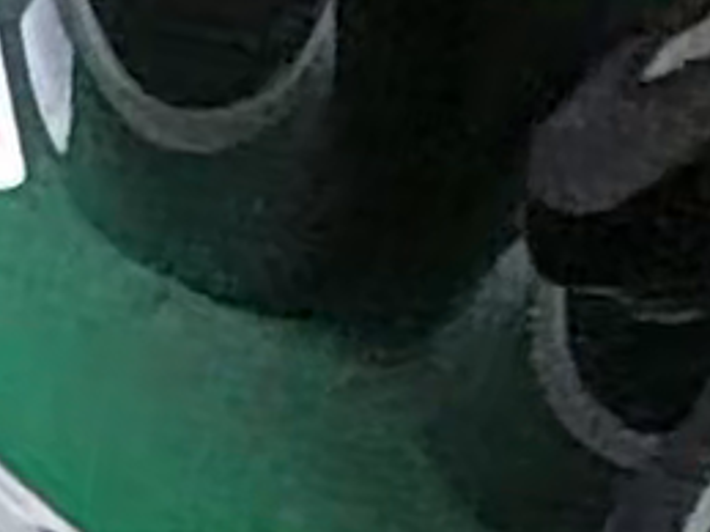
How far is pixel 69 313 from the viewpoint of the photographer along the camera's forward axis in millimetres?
581

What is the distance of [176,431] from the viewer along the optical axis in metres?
0.579

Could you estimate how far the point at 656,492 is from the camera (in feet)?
1.279

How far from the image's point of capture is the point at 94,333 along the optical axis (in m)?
0.581

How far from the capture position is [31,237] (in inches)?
22.92

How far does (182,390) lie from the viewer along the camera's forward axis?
58.0 cm

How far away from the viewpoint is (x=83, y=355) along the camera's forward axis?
581 millimetres

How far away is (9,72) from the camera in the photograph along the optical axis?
587mm

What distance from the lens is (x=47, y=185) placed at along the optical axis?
583 millimetres
